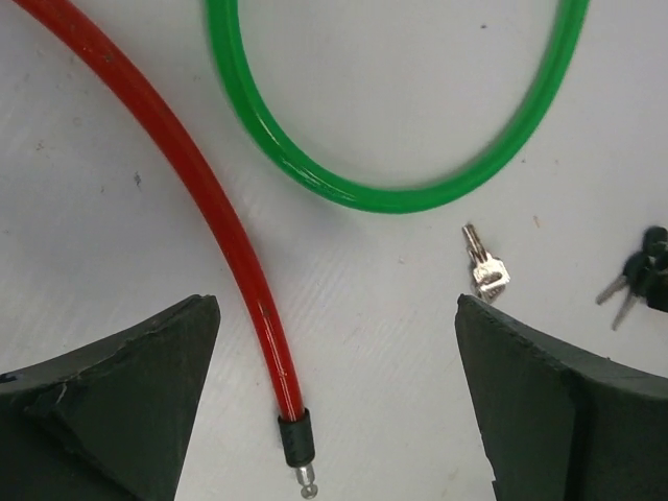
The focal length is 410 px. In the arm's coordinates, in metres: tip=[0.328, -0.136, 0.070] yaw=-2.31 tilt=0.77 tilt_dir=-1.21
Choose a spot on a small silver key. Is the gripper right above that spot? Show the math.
Small silver key: at (491, 273)
Going straight down, the gripper lands at: (289, 270)
Error right in the picture: about 0.123 m
Error up in the picture: about -0.013 m
Picture right, in the arm's axes = (cos(yaw), sin(yaw)) = (cos(-2.31), sin(-2.31)) = (-0.674, -0.739)
Picture up, in the arm's axes = (-sin(yaw), cos(yaw)) = (0.739, -0.674)
Move = error right * picture right + error up * picture up = 0.123 * (-0.674, -0.739) + (-0.013) * (0.739, -0.674) = (-0.093, -0.082) m
Goal = tip + move = (0.328, -0.136) + (-0.093, -0.082) = (0.235, -0.218) m
Distance to move = sqrt((-0.093)^2 + (-0.082)^2) = 0.124 m
Lined up (within 0.02 m)? 0.124 >= 0.02, so no
